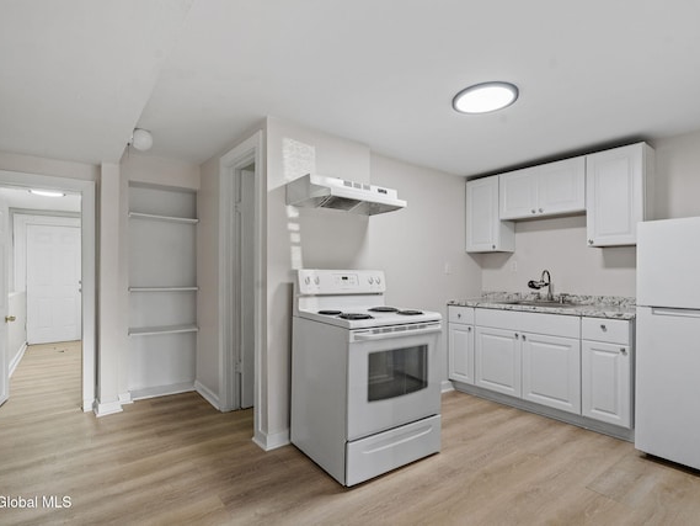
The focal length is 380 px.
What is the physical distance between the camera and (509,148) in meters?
3.33

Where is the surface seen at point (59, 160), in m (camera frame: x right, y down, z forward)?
(-2.39, -0.84, 3.05)

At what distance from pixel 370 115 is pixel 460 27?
3.22 ft

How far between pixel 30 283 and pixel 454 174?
6729mm

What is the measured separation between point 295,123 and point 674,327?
2.79 metres

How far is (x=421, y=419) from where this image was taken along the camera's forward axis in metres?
2.43

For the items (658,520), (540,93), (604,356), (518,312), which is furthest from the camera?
(518,312)

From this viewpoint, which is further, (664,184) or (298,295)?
(664,184)

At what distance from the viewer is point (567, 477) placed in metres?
2.28

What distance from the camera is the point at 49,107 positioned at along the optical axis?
2104 mm

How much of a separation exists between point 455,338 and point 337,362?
205 cm

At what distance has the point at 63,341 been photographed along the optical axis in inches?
245

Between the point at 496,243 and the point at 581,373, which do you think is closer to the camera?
the point at 581,373

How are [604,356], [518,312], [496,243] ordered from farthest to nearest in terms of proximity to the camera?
[496,243]
[518,312]
[604,356]

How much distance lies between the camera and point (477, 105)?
241cm

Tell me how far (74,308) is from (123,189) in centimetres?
430

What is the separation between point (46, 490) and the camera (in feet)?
6.62

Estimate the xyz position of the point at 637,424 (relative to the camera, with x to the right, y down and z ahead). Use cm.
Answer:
(188, 106, 254)

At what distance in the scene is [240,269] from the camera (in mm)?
3377

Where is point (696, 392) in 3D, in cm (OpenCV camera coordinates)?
(206, 77, 232)

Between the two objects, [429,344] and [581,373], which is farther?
[581,373]

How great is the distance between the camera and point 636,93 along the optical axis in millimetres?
2324

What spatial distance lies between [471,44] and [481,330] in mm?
2565
